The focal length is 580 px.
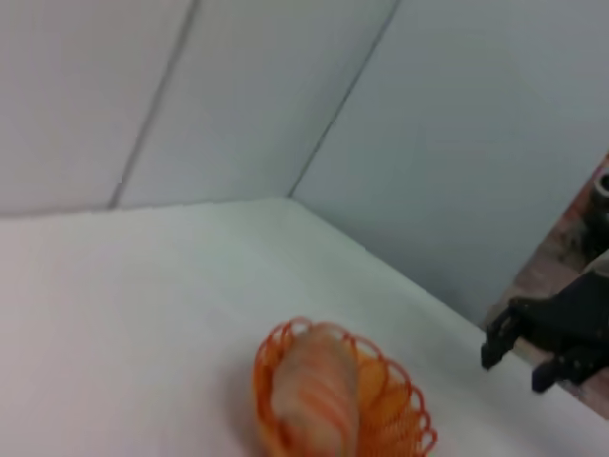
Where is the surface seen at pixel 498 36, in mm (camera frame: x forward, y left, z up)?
(803, -274, 267)

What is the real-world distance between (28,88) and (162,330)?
196 mm

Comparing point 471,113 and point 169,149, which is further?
point 471,113

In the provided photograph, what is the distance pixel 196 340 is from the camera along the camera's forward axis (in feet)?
1.451

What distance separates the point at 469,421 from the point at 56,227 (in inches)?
16.28

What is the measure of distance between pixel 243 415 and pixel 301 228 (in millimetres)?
422

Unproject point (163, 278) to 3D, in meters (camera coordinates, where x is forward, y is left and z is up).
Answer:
(0.496, 0.115, -0.041)

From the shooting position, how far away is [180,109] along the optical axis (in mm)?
558

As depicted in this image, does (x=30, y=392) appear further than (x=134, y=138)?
No

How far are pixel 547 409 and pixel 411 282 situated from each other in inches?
9.58

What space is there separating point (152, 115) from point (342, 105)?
417 millimetres

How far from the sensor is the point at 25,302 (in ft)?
1.257

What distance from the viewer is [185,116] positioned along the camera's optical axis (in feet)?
1.874

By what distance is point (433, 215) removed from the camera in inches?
33.84

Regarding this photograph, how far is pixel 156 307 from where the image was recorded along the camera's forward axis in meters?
0.452

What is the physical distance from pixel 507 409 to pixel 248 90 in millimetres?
445

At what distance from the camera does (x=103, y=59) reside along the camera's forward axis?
1.462ft

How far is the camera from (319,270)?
2.282ft

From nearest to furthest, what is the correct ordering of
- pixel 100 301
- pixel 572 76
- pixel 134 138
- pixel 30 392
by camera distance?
pixel 30 392 < pixel 100 301 < pixel 134 138 < pixel 572 76

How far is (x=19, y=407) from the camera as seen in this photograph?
0.309 metres

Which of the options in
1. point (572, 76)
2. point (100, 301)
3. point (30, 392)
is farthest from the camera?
point (572, 76)

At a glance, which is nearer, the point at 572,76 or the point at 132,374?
the point at 132,374

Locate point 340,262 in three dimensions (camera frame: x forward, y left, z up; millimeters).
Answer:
(760, -55, -41)
